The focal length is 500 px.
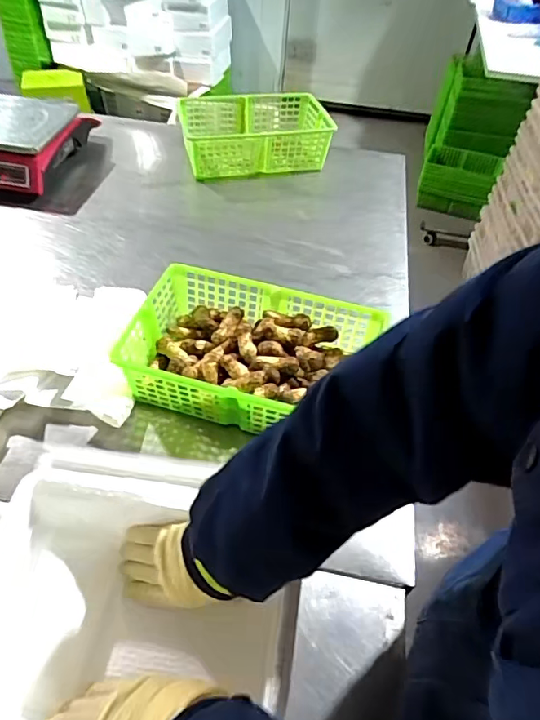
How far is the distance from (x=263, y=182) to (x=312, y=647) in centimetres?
91.5

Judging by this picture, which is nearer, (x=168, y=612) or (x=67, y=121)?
(x=168, y=612)

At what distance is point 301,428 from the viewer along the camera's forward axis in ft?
1.20

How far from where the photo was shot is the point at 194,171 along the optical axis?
1089 millimetres

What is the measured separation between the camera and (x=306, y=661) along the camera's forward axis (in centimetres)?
51.6

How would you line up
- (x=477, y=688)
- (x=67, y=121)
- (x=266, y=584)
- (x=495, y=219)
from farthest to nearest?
(x=495, y=219) → (x=67, y=121) → (x=266, y=584) → (x=477, y=688)

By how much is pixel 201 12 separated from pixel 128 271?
1.64 m

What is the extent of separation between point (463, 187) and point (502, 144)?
208 millimetres

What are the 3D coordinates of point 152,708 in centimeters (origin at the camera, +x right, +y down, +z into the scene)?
(-9.1, 26.8, 37.1)

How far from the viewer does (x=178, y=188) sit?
1.06 metres

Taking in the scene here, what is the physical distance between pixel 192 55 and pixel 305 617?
7.706ft

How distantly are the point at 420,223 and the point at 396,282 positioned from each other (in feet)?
4.42

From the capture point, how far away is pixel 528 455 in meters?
0.24

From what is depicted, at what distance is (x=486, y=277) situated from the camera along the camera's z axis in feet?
1.02

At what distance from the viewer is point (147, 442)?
0.67 m

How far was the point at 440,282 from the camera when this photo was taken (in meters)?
2.09

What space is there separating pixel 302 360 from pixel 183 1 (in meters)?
1.95

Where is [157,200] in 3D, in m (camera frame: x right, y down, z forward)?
(-0.237, -0.334, 1.033)

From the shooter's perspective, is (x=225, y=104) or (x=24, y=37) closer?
(x=225, y=104)

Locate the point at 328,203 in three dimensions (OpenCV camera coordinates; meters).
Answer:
(0.122, -0.334, 1.078)

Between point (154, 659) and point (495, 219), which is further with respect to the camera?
point (495, 219)

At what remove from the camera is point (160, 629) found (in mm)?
502

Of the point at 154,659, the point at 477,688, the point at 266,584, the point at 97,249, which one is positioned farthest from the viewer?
the point at 97,249
